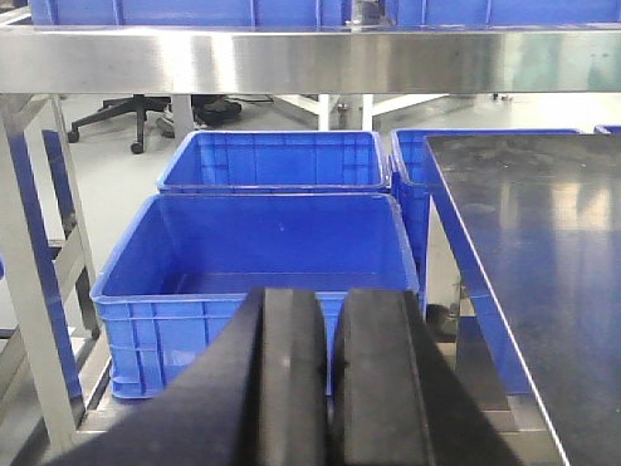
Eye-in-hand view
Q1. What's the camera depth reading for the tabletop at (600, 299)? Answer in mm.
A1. ~371 mm

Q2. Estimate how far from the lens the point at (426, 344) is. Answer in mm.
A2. ~97 mm

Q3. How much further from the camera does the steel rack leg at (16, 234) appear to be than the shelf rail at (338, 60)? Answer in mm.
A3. ~93 mm

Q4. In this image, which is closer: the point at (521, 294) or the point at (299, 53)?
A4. The point at (521, 294)

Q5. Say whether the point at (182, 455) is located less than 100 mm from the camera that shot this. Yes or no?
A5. Yes

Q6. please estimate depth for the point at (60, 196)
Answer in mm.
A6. ~1307 mm

